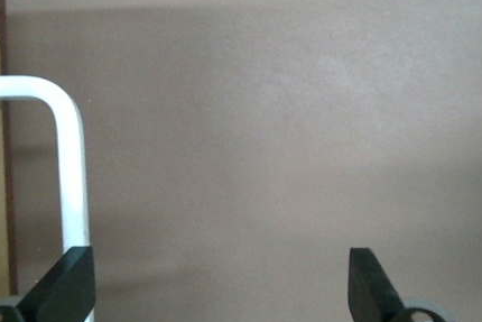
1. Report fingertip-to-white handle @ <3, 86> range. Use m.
0.105
